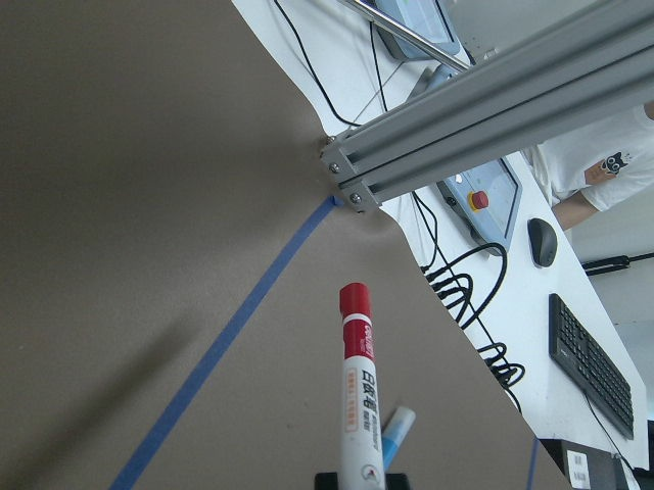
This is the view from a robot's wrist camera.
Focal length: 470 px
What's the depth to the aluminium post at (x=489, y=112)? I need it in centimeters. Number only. 31.9
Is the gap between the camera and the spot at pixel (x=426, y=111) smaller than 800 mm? yes
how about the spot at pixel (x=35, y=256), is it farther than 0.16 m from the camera yes
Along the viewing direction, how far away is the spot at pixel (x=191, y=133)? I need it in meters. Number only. 0.321
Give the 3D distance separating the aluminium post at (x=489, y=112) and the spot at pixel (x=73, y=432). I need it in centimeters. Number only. 30.8
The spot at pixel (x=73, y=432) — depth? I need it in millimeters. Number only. 228
